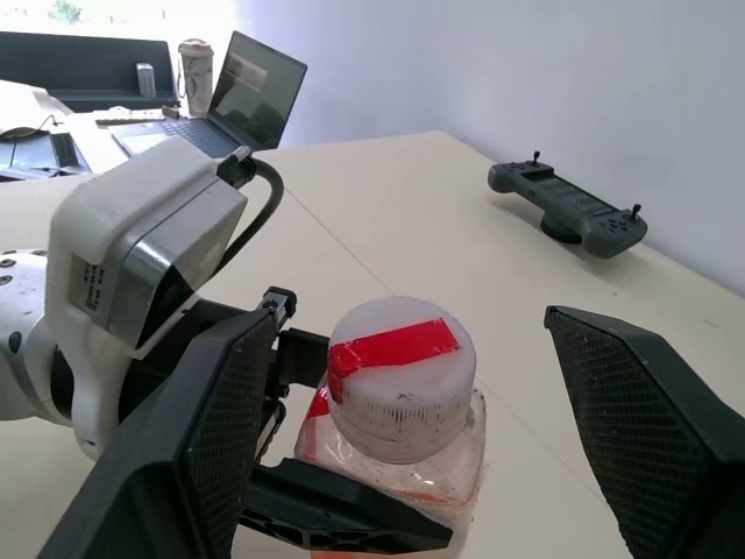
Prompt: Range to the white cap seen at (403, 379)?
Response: About 10.6cm

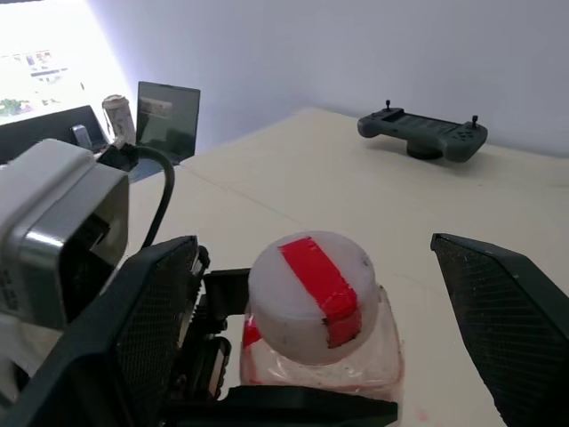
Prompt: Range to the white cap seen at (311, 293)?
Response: About 8.7cm

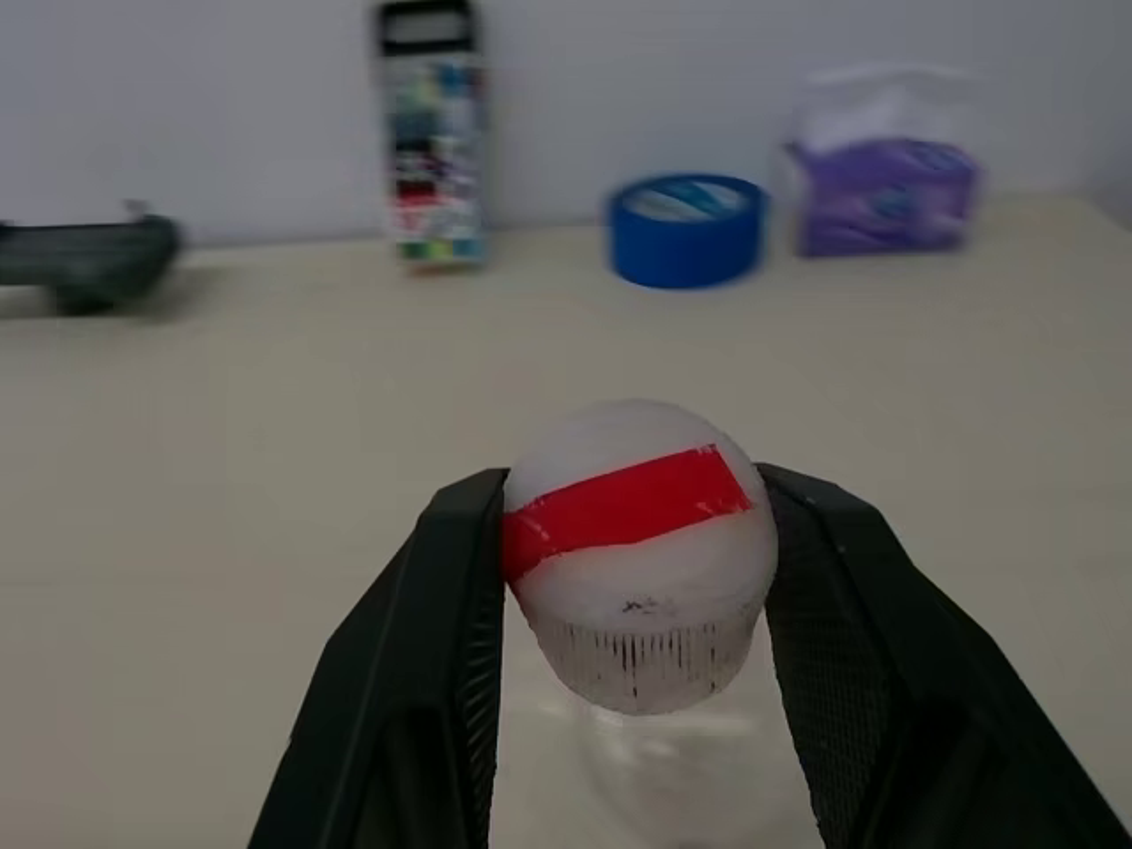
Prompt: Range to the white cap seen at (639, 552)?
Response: About 7.5cm

